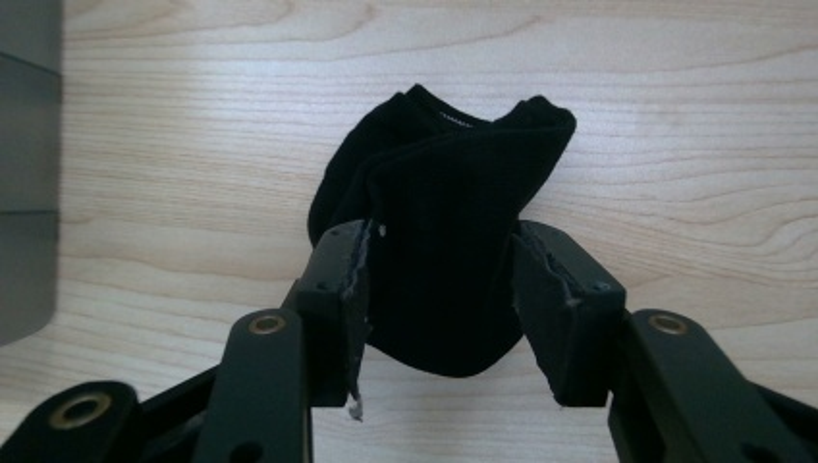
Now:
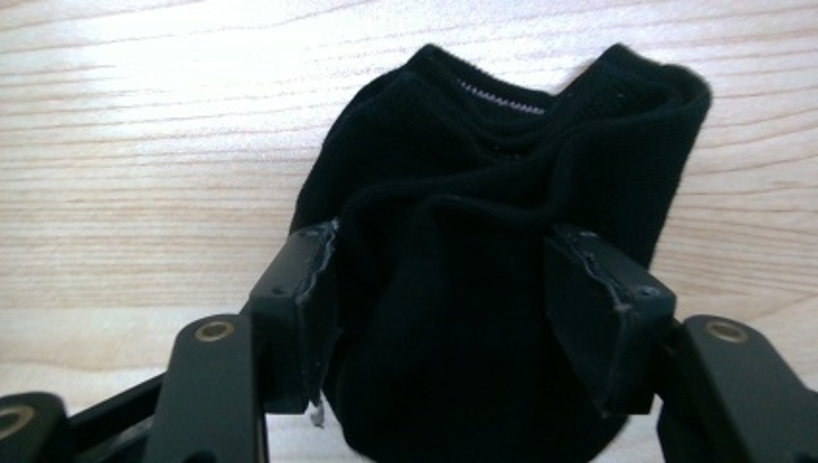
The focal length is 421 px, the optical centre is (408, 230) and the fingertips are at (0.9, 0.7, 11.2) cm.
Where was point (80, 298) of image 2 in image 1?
[174, 220]
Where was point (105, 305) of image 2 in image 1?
[189, 226]
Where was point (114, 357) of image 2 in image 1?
[188, 264]
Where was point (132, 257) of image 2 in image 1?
[213, 196]
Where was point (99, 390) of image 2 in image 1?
[173, 285]
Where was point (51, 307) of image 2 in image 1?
[153, 224]
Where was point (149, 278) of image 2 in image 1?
[221, 212]
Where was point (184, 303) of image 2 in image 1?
[241, 231]
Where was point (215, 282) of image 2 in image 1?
[264, 219]
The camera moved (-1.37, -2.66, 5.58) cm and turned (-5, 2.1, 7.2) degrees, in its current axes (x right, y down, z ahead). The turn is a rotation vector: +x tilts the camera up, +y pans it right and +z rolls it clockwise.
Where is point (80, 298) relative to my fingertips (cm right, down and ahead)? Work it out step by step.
Match in image 1: (174, 220)
Lens distortion: small
With the camera's turn undone = (174, 220) rotated by (5, -2.1, -7.2) degrees = (151, 214)
Parallax in y = 214 − 298 = -84 px
Pixels from centre = 214 − 230 = -16 px
Depth = (focal length × move down − pixels from centre × move ahead) / parallax = (421 × (-2.66) − (-16) × 5.58) / (-84) = (-1119.86 − (-89.28)) / (-84) = -1030.58 / (-84) = 12.3 cm
Right of the camera = (x − centre x) × depth / focal length = (80 − 408) × 12.3 / 421 = -9.6 cm
Down from the camera = (y − centre y) × depth / focal length = (298 − 230) × 12.3 / 421 = 2.0 cm
Offset = (right, down, depth) − fingertips = (-9.6, 2.0, 12.3) − (0.9, 0.7, 11.2) = (-10.5, 1.3, 1.1) cm
Between the fingers? no
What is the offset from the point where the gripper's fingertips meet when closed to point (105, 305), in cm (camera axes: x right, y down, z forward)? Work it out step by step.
Match in image 1: (189, 226)
Lens distortion: small
With the camera's turn undone = (189, 226) rotated by (5, -2.1, -7.2) degrees = (168, 218)
Parallax in y = 218 − 305 = -87 px
Pixels from centre = 218 − 230 = -12 px
Depth = (focal length × move down − pixels from centre × move ahead) / parallax = (421 × (-2.66) − (-12) × 5.58) / (-87) = (-1119.86 − (-66.96)) / (-87) = -1052.9 / (-87) = 12.1 cm
Right of the camera = (x − centre x) × depth / focal length = (105 − 408) × 12.1 / 421 = -8.7 cm
Down from the camera = (y − centre y) × depth / focal length = (305 − 230) × 12.1 / 421 = 2.2 cm
Offset = (right, down, depth) − fingertips = (-8.7, 2.2, 12.1) − (0.9, 0.7, 11.2) = (-9.6, 1.5, 0.9) cm
Between the fingers? no
